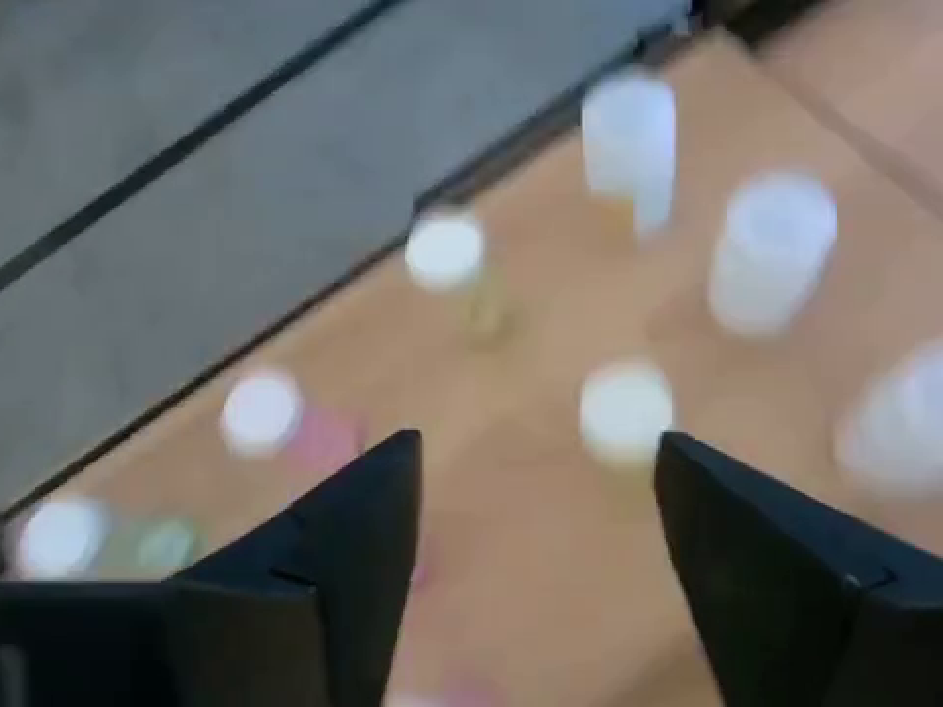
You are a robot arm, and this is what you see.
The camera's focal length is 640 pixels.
If the bottle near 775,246 were picked up and set down at the white cap near 264,405, it would have traveled across the image to the left.
In this shot, the vertical image direction of the white cap near 264,405 with respect to the bottle is down.
